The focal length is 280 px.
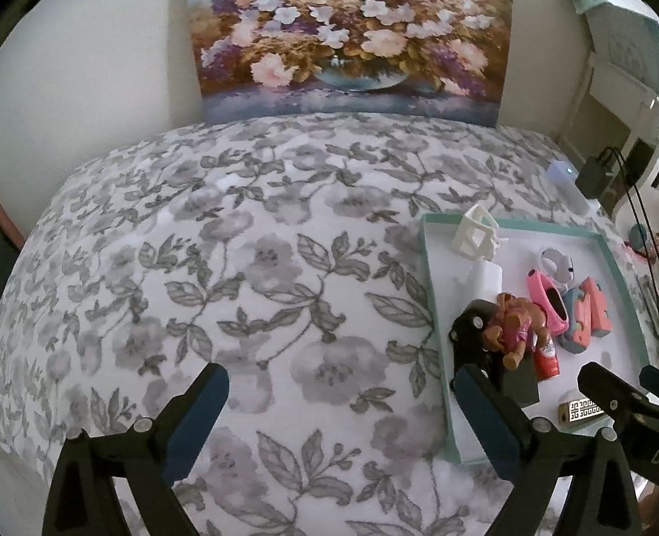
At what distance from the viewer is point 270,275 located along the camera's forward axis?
0.28m

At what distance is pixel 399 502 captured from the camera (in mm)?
153

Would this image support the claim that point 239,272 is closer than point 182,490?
No

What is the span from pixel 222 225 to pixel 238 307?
0.12 m

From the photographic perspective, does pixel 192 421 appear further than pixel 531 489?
Yes

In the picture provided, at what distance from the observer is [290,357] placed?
228mm

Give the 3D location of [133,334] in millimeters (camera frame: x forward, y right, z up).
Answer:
(243, -215, -67)

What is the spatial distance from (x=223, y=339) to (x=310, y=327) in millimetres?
83

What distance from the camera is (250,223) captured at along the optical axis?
32.0 centimetres

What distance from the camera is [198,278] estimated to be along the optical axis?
279mm

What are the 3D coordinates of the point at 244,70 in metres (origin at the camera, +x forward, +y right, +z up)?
(0.419, -0.164, 0.378)

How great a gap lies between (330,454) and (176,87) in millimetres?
730

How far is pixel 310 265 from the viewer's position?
28.1 centimetres

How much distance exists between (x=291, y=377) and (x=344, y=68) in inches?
19.75

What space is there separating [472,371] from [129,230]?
0.44m

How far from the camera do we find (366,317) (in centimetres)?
24.7

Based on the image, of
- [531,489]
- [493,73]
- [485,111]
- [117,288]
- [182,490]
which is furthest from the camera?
[485,111]

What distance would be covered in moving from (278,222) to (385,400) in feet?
0.73

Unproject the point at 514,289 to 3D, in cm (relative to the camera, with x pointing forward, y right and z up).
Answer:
(24.9, 19.5, -2.0)

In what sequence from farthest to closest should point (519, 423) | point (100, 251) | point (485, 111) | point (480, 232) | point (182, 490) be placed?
point (485, 111) > point (100, 251) > point (480, 232) > point (182, 490) > point (519, 423)

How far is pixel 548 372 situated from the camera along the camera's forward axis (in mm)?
179

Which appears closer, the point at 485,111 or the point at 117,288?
the point at 117,288

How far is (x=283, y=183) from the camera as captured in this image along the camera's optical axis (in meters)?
0.36
